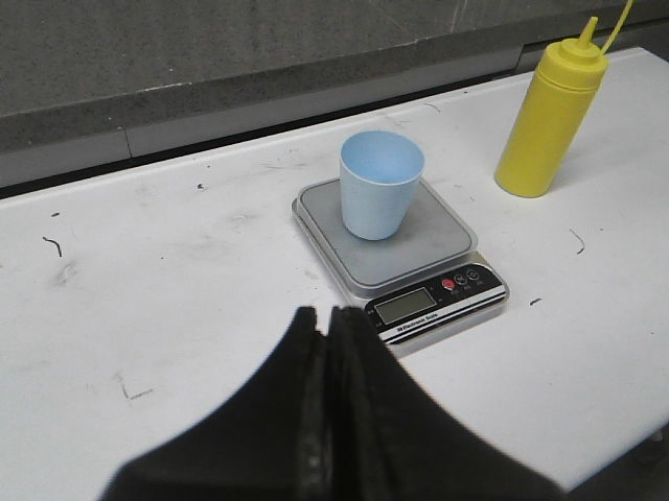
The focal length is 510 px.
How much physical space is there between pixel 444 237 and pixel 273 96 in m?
0.27

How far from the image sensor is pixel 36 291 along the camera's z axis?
0.47 meters

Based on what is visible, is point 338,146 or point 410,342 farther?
point 338,146

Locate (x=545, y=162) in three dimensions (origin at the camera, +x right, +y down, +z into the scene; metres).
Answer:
(0.232, -0.072, 0.570)

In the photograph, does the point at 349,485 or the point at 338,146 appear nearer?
the point at 349,485

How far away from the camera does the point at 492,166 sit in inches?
25.50

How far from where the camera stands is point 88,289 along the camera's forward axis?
18.54 inches

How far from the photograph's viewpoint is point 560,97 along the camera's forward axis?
0.51m

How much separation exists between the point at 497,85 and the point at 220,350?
0.59 metres

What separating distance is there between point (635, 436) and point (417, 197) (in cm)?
28.0

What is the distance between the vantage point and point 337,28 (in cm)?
66.8

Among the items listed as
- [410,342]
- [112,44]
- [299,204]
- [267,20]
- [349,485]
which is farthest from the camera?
[267,20]

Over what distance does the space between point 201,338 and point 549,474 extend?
295mm

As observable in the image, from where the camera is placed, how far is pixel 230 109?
2.012 feet

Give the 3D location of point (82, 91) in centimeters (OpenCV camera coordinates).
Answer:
(-25.6, -13.7, 52.2)

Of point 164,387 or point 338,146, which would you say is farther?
point 338,146

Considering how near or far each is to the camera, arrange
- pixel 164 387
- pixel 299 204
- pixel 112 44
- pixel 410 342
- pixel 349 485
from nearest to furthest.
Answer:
pixel 349 485
pixel 164 387
pixel 410 342
pixel 299 204
pixel 112 44

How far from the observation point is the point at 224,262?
0.51 meters

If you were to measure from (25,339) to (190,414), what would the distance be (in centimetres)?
15.9

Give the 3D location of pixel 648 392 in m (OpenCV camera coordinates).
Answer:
(0.267, 0.141, 0.440)

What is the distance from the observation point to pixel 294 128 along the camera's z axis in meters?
0.68

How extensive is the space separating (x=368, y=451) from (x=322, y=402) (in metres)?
0.02

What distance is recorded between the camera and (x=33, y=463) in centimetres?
36.3
